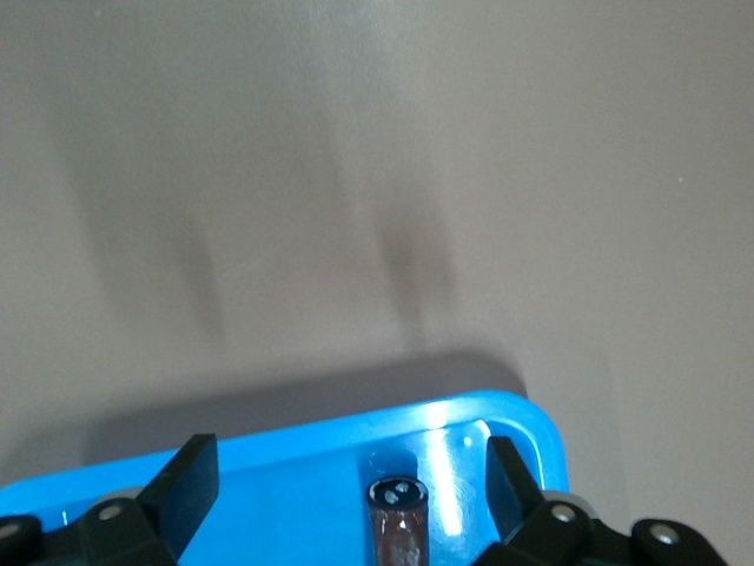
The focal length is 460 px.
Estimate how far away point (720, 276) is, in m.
0.23
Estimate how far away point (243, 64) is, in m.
0.20
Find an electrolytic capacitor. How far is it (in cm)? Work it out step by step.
Location: (396, 520)
Endpoints: (370, 520), (427, 520)
Size in the image = 427 - 370 = 57 px
Actual size ≈ 2.6 cm
Distance = focal length · actual size / size in the image = 460 · 2.6 / 57 = 21.0 cm
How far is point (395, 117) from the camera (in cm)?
20.6
